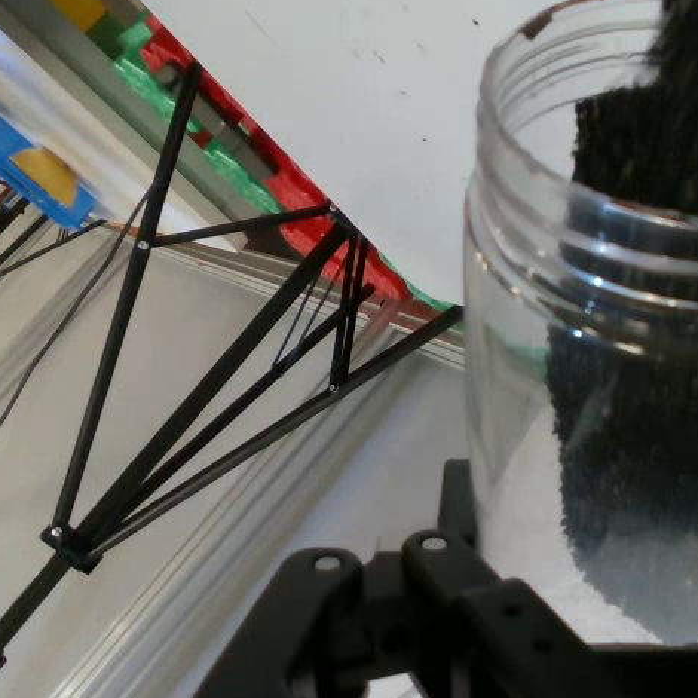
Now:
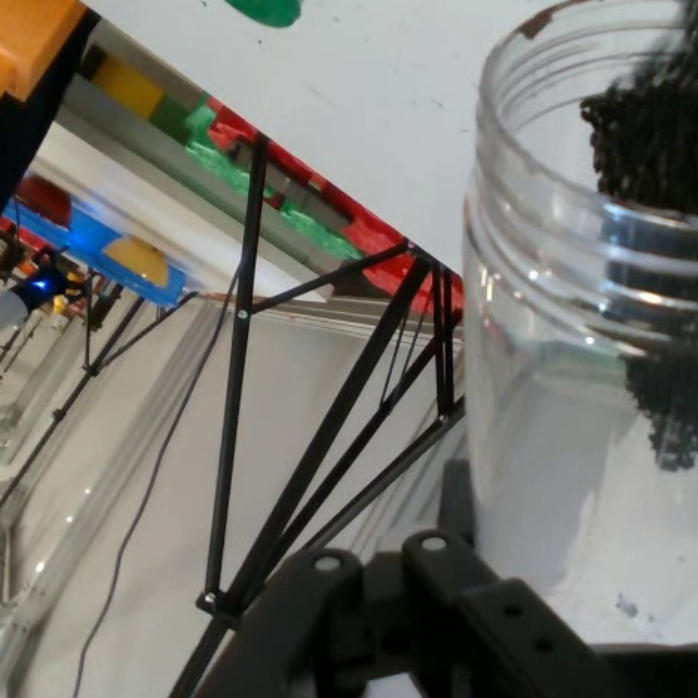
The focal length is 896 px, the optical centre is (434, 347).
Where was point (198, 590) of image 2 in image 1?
[45, 523]
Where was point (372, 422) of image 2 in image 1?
[260, 382]
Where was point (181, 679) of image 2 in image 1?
[12, 611]
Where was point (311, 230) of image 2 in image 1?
[232, 175]
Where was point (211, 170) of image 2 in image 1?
[138, 92]
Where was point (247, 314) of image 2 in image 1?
[147, 245]
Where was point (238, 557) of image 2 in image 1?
[94, 495]
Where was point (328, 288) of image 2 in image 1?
[241, 239]
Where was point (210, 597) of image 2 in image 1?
[56, 531]
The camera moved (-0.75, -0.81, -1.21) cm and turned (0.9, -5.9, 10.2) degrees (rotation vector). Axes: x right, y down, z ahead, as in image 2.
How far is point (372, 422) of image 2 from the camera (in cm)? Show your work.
Same point in image 1: (260, 382)
Lens distortion: small
With the camera's turn undone = (260, 382) rotated by (-0.9, 5.9, -10.2) degrees = (364, 417)
Disparity in x = 364 - 372 = -8 px, too small to triangulate
Depth by eye: about 112.1 cm
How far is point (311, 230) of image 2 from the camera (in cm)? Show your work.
Same point in image 1: (232, 175)
Lens distortion: small
With the camera's turn undone = (232, 175) rotated by (-0.9, 5.9, -10.2) degrees = (302, 222)
Disparity in x = 302 - 311 = -9 px, too small to triangulate
Depth by eye: about 124.4 cm
